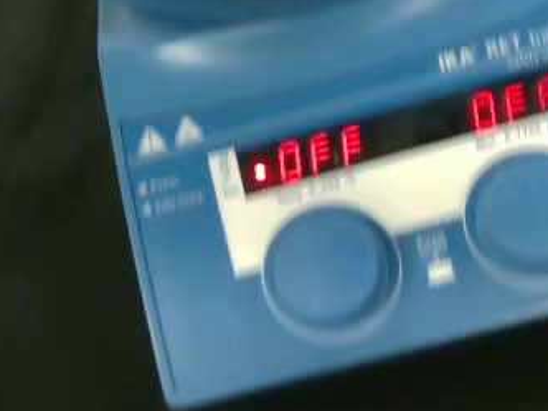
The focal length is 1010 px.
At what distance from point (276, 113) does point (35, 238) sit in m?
0.118

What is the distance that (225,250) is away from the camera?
0.313 metres

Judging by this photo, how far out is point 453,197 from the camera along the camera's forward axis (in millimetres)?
303

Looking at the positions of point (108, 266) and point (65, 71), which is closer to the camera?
point (108, 266)

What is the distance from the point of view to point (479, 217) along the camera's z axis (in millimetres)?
296

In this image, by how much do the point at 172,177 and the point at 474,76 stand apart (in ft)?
0.328

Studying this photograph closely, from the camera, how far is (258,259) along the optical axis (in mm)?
310

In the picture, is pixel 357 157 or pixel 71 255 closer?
pixel 357 157

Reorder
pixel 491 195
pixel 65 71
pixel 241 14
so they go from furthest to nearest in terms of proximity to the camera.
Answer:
pixel 65 71, pixel 241 14, pixel 491 195

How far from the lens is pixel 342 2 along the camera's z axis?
0.329m

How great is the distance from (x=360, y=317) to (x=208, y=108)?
84mm

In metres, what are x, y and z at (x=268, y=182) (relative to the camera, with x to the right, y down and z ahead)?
(-0.002, -0.007, 0.315)

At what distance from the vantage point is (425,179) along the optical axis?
1.004ft

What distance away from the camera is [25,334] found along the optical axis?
36.3 centimetres

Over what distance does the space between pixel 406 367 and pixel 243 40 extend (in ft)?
0.391

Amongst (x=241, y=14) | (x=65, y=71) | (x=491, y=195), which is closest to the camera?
(x=491, y=195)

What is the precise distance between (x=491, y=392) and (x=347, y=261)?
0.210ft

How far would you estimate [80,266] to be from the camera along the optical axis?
37.2 cm

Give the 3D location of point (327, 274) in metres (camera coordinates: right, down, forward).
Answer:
(0.016, 0.021, 0.298)

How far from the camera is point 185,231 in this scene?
31.6 cm

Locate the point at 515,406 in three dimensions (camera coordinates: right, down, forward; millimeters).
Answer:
(74, 62, 310)

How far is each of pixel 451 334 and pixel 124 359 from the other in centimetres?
11.7
